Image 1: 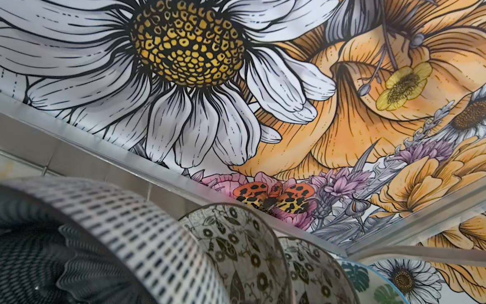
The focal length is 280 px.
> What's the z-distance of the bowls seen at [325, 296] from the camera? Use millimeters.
Roughly 225 mm
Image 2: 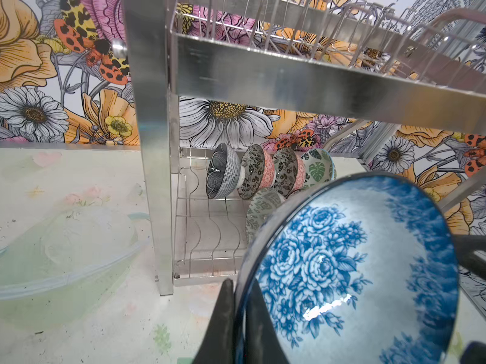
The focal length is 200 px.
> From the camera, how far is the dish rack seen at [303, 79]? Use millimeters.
Roughly 125 mm
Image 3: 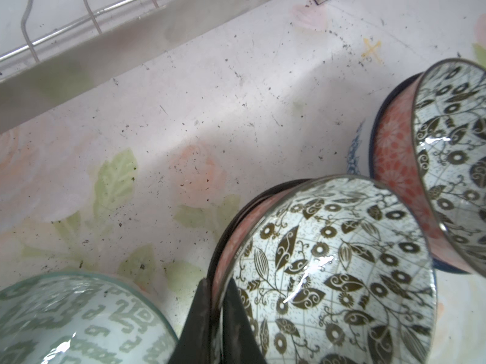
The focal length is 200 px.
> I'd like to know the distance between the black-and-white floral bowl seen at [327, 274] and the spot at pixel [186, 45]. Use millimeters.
Roughly 196 mm
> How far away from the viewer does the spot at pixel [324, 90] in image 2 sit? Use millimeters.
Roughly 133 mm
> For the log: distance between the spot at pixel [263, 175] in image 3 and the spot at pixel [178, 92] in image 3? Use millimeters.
Roughly 95 mm
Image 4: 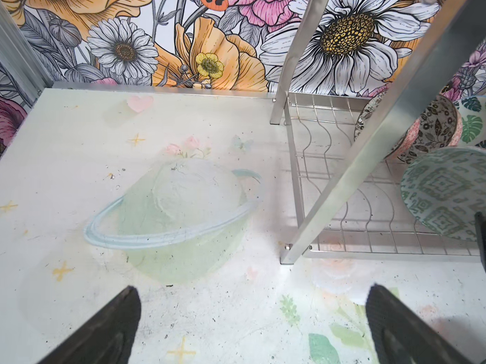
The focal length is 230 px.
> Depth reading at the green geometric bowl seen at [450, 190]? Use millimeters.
Roughly 292 mm
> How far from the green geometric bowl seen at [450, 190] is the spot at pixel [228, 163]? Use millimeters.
Roughly 330 mm
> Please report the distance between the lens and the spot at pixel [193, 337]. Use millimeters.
Roughly 301 mm
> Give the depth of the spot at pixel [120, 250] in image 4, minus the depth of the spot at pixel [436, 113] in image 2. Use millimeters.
182 mm
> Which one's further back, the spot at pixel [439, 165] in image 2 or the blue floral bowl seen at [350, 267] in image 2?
The spot at pixel [439, 165] in image 2
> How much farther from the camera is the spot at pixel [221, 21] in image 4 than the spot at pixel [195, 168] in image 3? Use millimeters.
269 mm
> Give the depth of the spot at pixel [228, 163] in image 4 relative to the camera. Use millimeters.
Roughly 430 mm
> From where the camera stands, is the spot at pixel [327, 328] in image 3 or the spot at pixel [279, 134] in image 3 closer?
The spot at pixel [327, 328] in image 3
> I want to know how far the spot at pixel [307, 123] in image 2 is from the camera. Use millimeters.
Roughly 651 mm
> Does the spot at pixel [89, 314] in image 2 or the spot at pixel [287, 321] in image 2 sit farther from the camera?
The spot at pixel [89, 314] in image 2
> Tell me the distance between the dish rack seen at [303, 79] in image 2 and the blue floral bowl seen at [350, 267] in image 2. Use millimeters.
Roughly 117 mm
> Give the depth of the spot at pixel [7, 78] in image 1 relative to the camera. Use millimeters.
Roughly 243 mm
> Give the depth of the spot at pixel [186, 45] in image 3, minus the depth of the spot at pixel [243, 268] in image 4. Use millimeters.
-178 mm
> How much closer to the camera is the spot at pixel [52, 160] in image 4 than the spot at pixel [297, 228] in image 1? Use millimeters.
130 mm
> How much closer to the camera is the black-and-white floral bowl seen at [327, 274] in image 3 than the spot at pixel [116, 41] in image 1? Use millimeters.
95 mm
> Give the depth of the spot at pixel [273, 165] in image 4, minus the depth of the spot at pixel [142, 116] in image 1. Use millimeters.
137 mm
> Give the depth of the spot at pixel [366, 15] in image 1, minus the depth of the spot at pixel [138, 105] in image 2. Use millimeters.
149 mm
